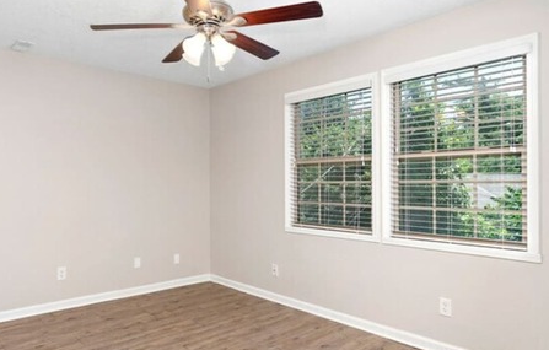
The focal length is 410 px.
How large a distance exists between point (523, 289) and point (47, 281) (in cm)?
398

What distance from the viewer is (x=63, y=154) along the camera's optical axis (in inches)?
157

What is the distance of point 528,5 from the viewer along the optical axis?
2.88 m

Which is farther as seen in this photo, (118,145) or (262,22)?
(118,145)

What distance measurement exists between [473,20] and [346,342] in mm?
2575

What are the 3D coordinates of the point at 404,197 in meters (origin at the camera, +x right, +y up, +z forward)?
(1.06, -0.19, 3.57)

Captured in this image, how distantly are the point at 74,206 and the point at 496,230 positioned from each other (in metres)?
3.72

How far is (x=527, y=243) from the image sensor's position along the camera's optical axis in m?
2.90

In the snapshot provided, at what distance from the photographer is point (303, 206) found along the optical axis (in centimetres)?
434

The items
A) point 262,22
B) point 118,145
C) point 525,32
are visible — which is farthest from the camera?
point 118,145

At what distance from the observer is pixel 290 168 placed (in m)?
4.43

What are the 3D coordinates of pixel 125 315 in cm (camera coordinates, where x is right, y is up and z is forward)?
(-144, -136, 384)

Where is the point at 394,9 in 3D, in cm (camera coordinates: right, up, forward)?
(85, 119, 312)

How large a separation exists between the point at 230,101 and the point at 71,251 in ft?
8.18

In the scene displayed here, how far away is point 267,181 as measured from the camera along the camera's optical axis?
461 centimetres

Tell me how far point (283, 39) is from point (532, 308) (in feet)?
8.80

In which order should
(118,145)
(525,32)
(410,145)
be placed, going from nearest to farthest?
1. (525,32)
2. (410,145)
3. (118,145)

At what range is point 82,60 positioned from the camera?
4015 millimetres

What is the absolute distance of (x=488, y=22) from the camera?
10.0 ft

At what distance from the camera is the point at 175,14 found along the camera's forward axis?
3.03m

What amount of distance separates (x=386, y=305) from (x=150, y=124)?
3.14 meters

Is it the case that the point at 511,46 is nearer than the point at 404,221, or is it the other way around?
the point at 511,46

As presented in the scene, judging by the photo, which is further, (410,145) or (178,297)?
(178,297)
